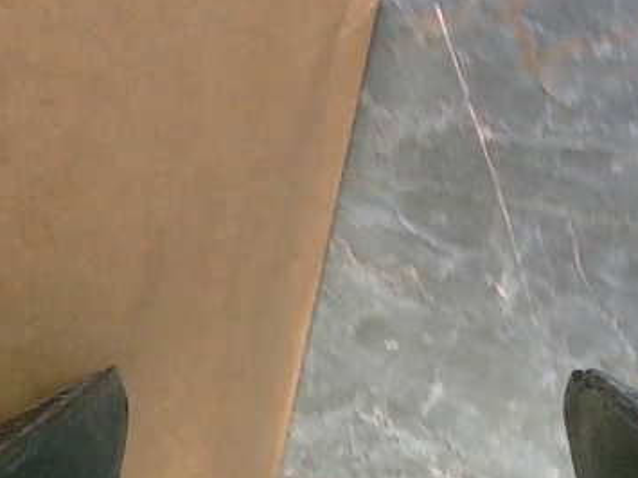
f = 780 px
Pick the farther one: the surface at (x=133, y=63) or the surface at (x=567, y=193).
the surface at (x=567, y=193)
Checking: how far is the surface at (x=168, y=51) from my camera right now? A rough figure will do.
about 15 cm
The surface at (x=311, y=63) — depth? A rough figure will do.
about 20 cm
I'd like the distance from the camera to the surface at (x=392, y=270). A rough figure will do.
about 23 cm
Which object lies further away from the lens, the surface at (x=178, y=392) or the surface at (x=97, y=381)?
the surface at (x=178, y=392)
